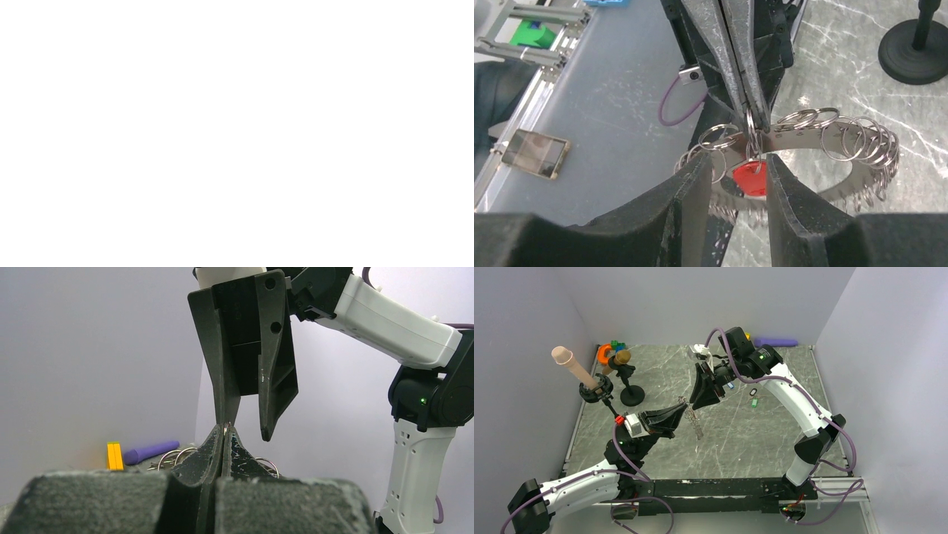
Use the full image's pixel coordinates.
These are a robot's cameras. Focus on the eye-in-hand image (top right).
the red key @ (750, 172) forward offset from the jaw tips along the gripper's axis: 1 cm.
